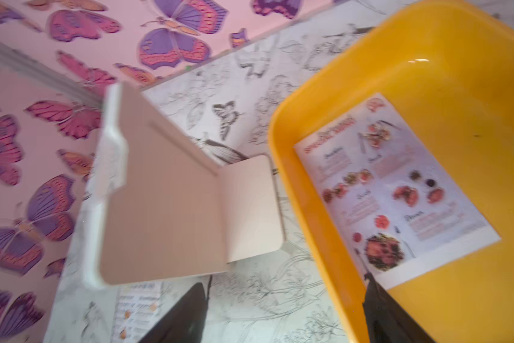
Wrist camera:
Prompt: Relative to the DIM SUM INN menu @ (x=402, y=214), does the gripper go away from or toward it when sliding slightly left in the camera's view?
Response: away from

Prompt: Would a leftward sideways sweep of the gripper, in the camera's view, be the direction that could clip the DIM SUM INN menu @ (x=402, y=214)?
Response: no

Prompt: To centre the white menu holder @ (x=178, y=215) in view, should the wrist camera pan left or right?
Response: left

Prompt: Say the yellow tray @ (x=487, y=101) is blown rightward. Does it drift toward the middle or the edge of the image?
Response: the edge

